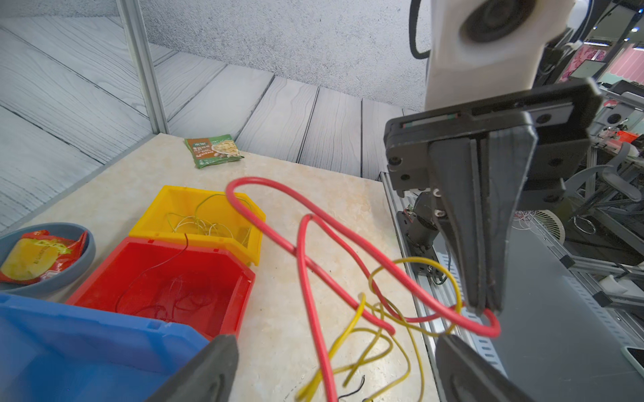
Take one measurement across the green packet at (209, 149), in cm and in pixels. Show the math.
Actual size ≈ 11.7 cm
Opposite edges: (192, 153), (235, 144)
Size in pixels = sqrt((235 - 192)^2 + (153 - 144)^2) = 44 px
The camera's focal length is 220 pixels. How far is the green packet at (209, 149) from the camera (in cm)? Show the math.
Distance from the camera = focal length * actual size / size in pixels = 220 * 11.7 / 44 = 58.5 cm
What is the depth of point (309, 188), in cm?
62.2
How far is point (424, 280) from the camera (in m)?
0.474
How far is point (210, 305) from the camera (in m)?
0.341
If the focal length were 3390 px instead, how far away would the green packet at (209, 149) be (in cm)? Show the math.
Distance from the camera = focal length * actual size / size in pixels = 3390 * 11.7 / 44 = 901.4 cm
